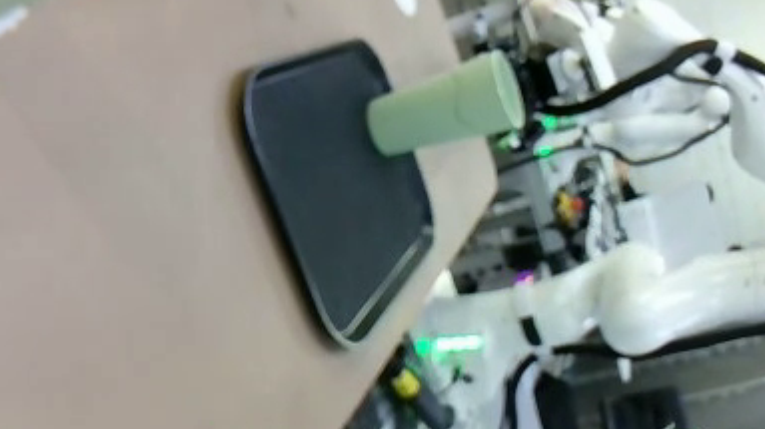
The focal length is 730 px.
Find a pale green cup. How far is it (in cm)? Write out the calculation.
Position in the image: (474, 100)
Edges: (368, 125), (519, 87)
Apparent size = √((519 - 368)² + (125 - 87)²) = 156 px
True size ≈ 17.2 cm
Depth = focal length × true size / apparent size = 730 × 17.2 / 156 = 80.5 cm
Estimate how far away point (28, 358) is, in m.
0.338
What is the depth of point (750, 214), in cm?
427.7
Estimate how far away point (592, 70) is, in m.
0.897
